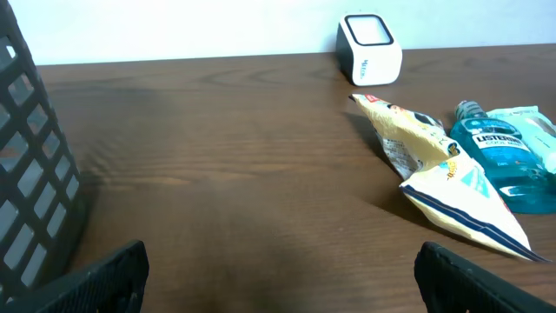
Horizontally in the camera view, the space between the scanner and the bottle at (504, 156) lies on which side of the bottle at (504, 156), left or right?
Left
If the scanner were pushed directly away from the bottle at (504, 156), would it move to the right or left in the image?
Left
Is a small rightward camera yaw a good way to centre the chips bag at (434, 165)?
Yes
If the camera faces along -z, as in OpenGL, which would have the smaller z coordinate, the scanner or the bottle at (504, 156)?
The scanner
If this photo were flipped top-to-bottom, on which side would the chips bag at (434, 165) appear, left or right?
Right
